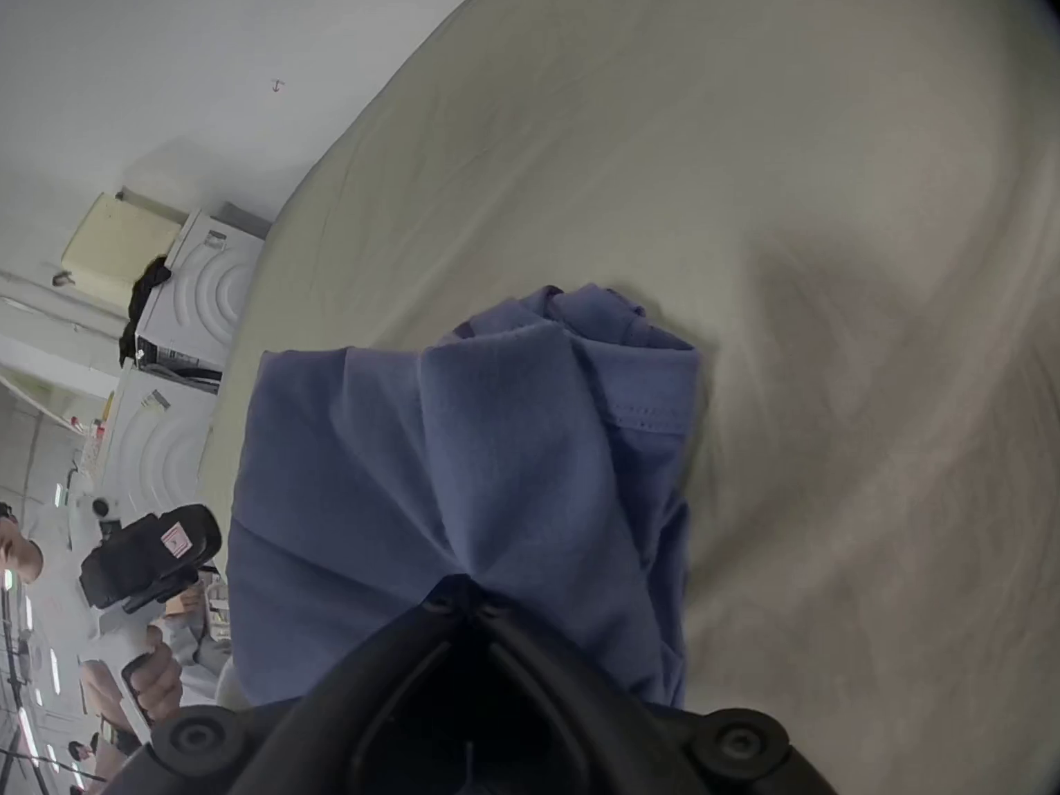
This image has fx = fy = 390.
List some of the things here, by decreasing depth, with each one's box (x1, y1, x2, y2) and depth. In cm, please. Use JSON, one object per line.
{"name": "white washing machine", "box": [136, 211, 264, 372], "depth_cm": 108.5}
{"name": "white washing machine", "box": [94, 365, 216, 525], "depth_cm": 94.6}

